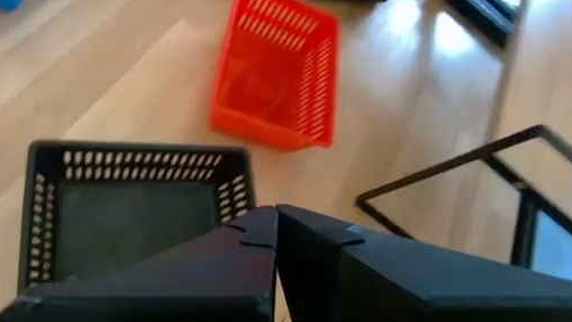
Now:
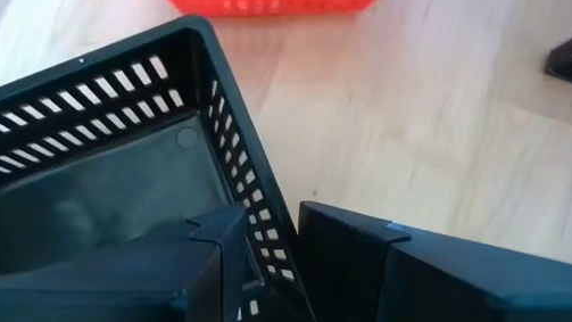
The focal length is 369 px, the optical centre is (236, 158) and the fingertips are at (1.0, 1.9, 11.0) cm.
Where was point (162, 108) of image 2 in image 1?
[199, 176]
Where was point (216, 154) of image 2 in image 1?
[216, 208]
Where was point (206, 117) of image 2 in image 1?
[216, 188]
